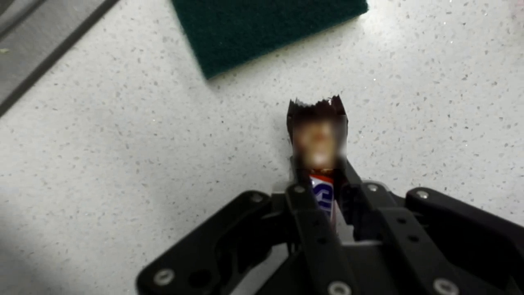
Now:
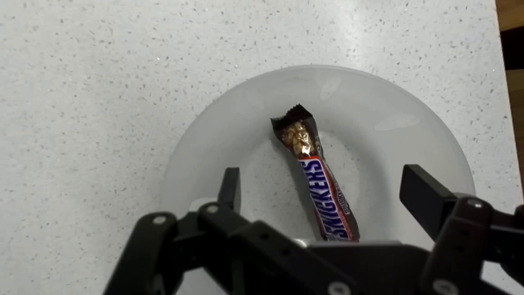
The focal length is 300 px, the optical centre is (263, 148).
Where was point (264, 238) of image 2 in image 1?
on the gripper
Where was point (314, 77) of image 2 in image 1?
out of view
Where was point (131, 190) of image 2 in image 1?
out of view
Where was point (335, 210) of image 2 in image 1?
out of view
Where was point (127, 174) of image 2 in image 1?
out of view
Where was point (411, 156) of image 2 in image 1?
out of view
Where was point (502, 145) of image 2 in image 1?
out of view
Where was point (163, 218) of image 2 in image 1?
on the gripper
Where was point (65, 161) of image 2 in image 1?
out of view
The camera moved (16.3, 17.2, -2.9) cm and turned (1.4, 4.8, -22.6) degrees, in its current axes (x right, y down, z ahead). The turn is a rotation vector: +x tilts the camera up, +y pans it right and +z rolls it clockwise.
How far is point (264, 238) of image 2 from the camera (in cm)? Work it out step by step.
Same point in image 1: it moves with the camera, so can't triangulate
Depth by eye ≈ 9.2 cm
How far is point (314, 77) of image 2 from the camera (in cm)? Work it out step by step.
Same point in image 1: out of view, so can't triangulate
Depth by eye ≈ 23.2 cm
